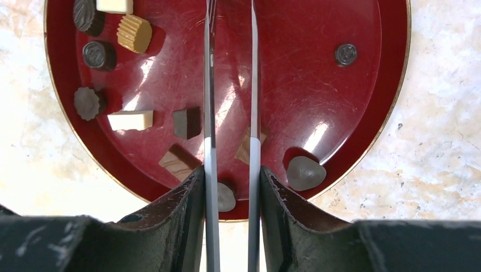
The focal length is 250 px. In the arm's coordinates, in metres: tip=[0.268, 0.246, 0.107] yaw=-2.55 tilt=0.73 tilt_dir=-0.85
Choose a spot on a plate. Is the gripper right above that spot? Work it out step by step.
Plate: pixel (328, 100)
Spot straight below the gripper: (244, 148)
Error right in the picture ≈ 0.074 m
Error up in the picture ≈ 0.043 m
Picture right, in the arm's axes = (cos(yaw), sin(yaw)) = (cos(-2.55), sin(-2.55)) = (-0.830, -0.558)
Picture up, in the arm's axes = (-sin(yaw), cos(yaw)) = (0.558, -0.830)
Move = error right * picture right + error up * picture up = 0.074 * (-0.830, -0.558) + 0.043 * (0.558, -0.830) = (-0.037, -0.077) m
New position = tip + move = (0.268, 0.246) + (-0.037, -0.077) = (0.231, 0.169) m
Distance to move = sqrt((-0.037)^2 + (-0.077)^2) = 0.085 m
Lined up (within 0.02 m)? 0.085 >= 0.02, so no
